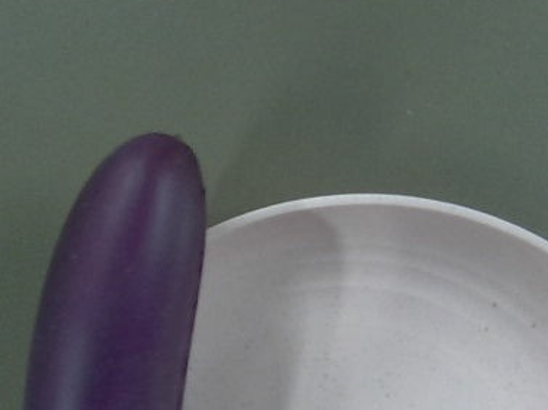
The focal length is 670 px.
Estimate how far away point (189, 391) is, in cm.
21.5
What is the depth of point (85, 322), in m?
0.154
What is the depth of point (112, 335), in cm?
15.4
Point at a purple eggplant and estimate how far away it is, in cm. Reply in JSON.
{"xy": [111, 339], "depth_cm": 15.4}
